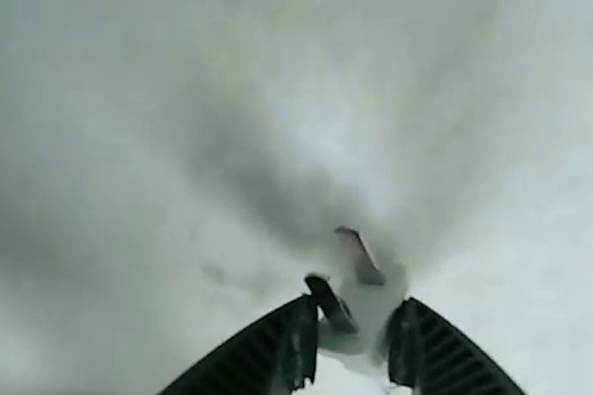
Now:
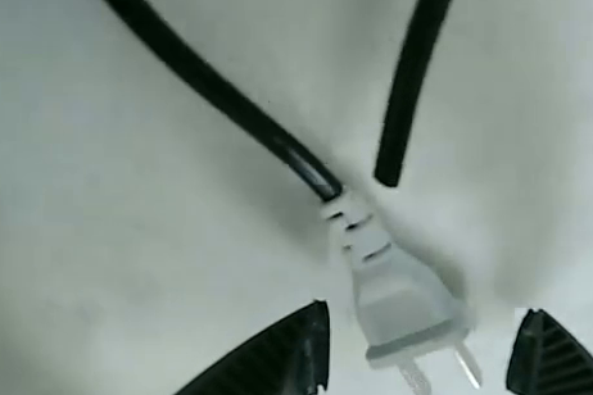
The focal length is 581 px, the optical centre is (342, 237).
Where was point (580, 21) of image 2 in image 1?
out of view
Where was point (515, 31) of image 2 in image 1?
out of view
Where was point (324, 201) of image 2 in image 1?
moved
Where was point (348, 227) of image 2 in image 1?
moved
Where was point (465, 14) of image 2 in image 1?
out of view
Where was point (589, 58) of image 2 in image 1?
out of view
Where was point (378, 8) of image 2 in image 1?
out of view
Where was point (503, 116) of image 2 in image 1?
out of view
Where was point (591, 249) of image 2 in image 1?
out of view
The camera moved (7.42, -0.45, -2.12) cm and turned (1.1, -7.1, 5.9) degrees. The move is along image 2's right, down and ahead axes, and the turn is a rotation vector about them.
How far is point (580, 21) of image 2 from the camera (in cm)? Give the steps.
Same point in image 1: out of view, so can't triangulate
Estimated depth ≈ 9.2 cm
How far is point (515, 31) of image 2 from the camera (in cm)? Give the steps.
Same point in image 1: out of view, so can't triangulate
Estimated depth ≈ 9.5 cm
